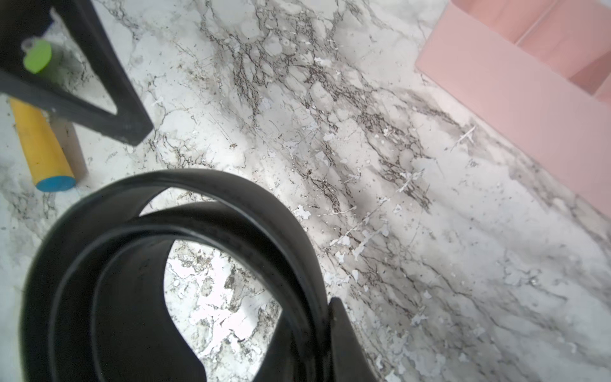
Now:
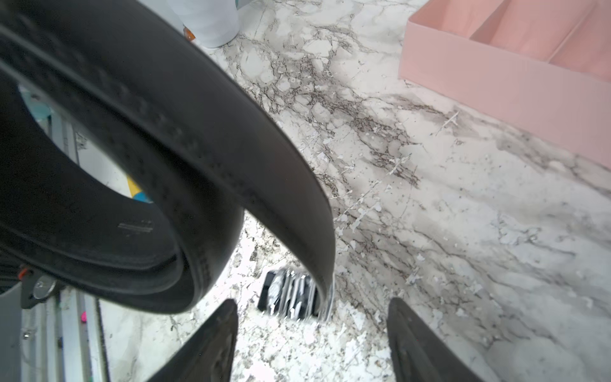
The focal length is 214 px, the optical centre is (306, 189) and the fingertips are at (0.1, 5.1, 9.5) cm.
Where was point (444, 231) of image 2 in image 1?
[452, 266]
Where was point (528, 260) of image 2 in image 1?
[527, 303]
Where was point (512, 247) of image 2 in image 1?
[514, 288]
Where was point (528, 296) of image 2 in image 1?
[524, 340]
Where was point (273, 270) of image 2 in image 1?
[256, 302]
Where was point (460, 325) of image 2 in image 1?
[461, 371]
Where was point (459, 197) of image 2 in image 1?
[469, 228]
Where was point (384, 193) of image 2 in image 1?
[392, 214]
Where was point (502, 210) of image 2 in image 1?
[509, 247]
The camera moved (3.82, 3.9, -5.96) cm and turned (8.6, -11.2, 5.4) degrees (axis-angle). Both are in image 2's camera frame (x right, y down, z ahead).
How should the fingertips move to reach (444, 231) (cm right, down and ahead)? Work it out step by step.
Match in image 1: (452, 266)
Lens distortion: small
Without the rotation = (452, 266) rotated by (-8.6, 11.2, -5.4) degrees = (550, 303)
Parallax in x = 550 − 444 = 106 px
Pixels from centre = 550 − 306 = 244 px
Depth = (focal length × move right − pixels from centre × move ahead) ÷ parallax = (214 × 3.82 − 244 × (-5.96)) ÷ 106 = (817.48 − (-1454.24)) ÷ 106 = 2271.72 ÷ 106 = 21.4 cm
Right of the camera ≈ 13.8 cm
Down from the camera ≈ 3.9 cm
Offset = (right, down, depth) − fingertips = (13.8, 3.9, 21.4) − (0.1, 5.1, 9.5) = (13.7, -1.2, 11.9) cm
Between the fingers? no
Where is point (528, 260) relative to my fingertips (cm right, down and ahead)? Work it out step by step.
Match in image 1: (527, 303)
Lens distortion: small
Without the rotation = (527, 303) rotated by (-8.6, 11.2, -5.4) degrees = (692, 359)
Parallax in x = 692 − 528 = 164 px
Pixels from centre = 692 − 306 = 386 px
Depth = (focal length × move right − pixels from centre × move ahead) ÷ parallax = (214 × 3.82 − 386 × (-5.96)) ÷ 164 = (817.48 − (-2300.56)) ÷ 164 = 3118.04 ÷ 164 = 19.0 cm
Right of the camera ≈ 19.7 cm
Down from the camera ≈ 5.9 cm
Offset = (right, down, depth) − fingertips = (19.7, 5.9, 19.0) − (0.1, 5.1, 9.5) = (19.6, 0.8, 9.5) cm
Between the fingers? no
